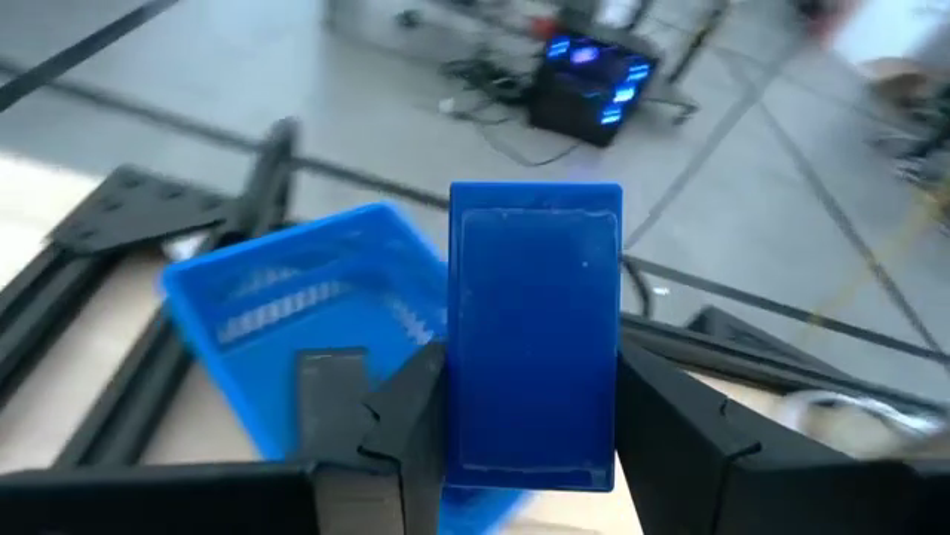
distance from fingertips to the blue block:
2 centimetres
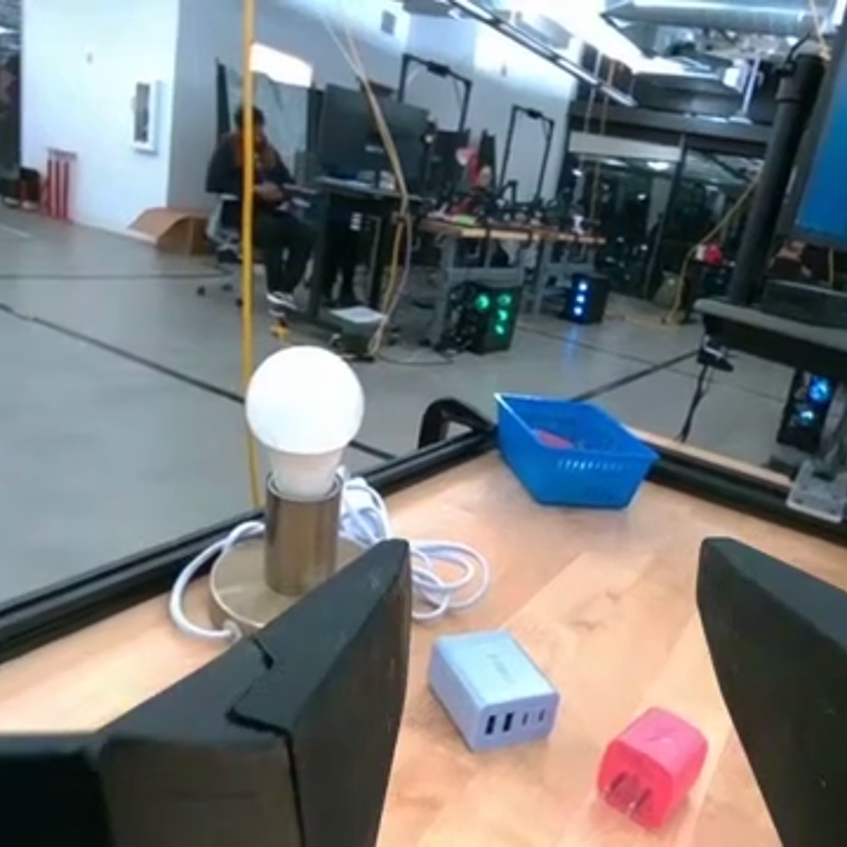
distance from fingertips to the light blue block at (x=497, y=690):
27 centimetres
